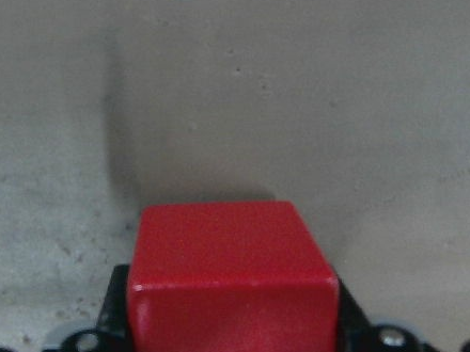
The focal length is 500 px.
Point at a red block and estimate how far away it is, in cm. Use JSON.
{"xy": [234, 285], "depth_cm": 11.6}
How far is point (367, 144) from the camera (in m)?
0.165
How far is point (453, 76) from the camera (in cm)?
16.1
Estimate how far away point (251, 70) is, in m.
0.159
